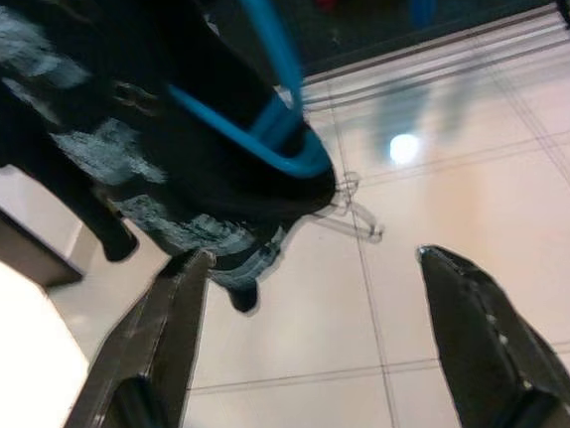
Estimate the distance between the camera and the surface at (x=112, y=357). 6.9 centimeters
Can you see whether the surface at (x=285, y=389) or the surface at (x=475, y=310) is farther from the camera? the surface at (x=285, y=389)
Is the surface at (x=56, y=300) less than 70 centimeters away from where the picture was taken? no
